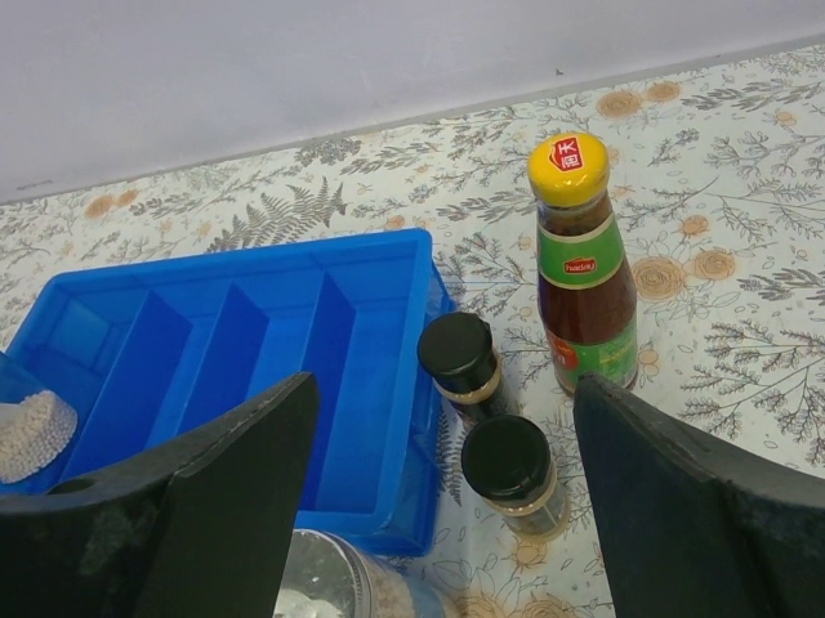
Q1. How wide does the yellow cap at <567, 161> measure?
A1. Maybe 0.032m.

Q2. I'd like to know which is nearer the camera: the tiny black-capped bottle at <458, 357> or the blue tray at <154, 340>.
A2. Closer: the tiny black-capped bottle

